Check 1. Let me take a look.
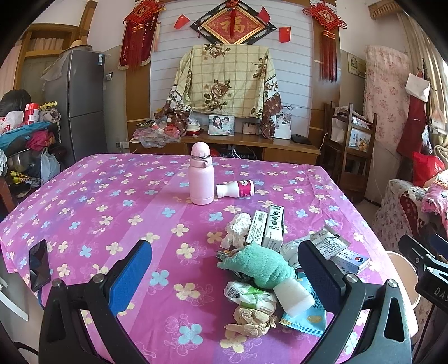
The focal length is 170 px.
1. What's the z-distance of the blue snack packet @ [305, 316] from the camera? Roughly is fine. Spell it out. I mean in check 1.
Eighteen centimetres.
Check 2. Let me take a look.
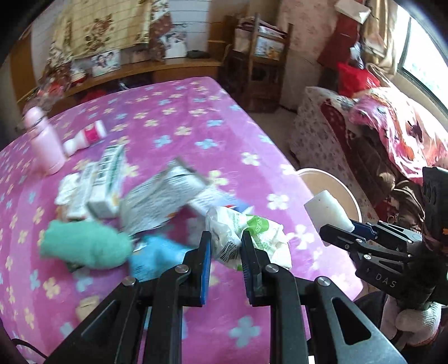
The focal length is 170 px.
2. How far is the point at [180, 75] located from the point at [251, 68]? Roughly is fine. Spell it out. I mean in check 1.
Sixty-six centimetres.
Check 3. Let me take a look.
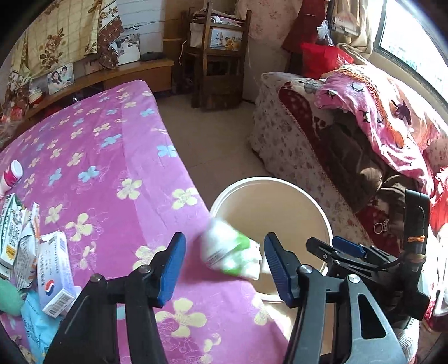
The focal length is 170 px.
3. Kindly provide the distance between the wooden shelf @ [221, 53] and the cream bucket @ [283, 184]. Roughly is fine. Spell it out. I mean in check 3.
One hundred nineteen centimetres.
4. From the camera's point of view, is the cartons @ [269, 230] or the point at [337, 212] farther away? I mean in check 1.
The point at [337, 212].
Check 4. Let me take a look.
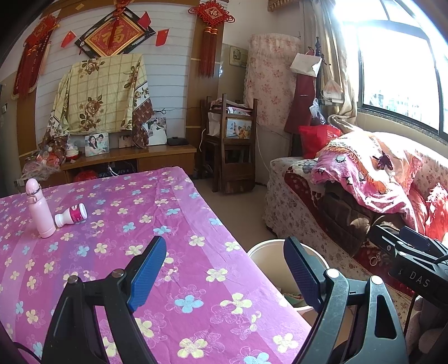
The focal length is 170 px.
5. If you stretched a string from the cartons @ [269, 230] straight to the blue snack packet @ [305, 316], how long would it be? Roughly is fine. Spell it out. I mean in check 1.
Eighteen centimetres.
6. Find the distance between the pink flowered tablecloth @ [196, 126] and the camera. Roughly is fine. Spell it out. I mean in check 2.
Thirty-nine centimetres.
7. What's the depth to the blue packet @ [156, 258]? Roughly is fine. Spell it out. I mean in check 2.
Eighteen centimetres.
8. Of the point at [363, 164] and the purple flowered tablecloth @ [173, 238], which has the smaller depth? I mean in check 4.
The purple flowered tablecloth @ [173, 238].
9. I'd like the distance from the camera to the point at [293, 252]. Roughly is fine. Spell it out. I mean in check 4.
Nine centimetres.
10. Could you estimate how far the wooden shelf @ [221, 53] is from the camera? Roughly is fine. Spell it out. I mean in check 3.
Ninety-eight centimetres.
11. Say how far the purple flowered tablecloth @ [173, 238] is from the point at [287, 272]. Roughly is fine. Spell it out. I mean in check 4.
Forty-three centimetres.
